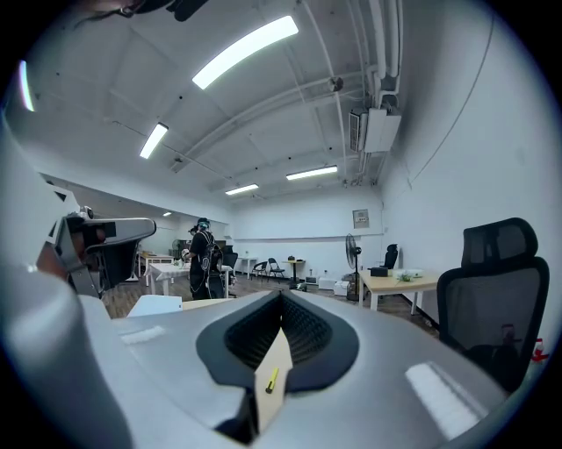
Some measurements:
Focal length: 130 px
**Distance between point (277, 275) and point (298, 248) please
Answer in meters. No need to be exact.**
1.3m.

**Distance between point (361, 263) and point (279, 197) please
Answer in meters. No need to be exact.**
3.7m.

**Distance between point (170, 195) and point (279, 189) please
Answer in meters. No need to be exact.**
3.7m.

